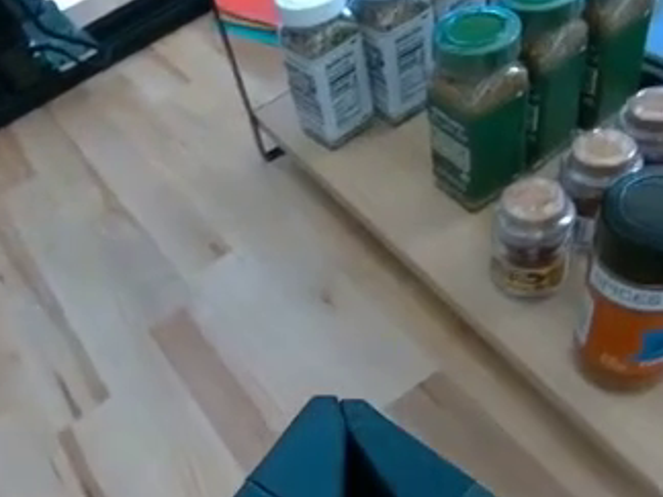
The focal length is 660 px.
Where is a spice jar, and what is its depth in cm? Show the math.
Position in the image: (318, 25)
Opposite edges: (287, 66), (363, 50)
Size in the image = sqrt((363 - 287)^2 + (66 - 50)^2) = 78 px
Physical size ≈ 5.0 cm
Distance = focal length * physical size / size in the image = 660 * 5.0 / 78 = 42.3 cm
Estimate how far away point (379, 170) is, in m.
0.450
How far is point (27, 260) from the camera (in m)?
0.552
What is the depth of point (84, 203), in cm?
58.1
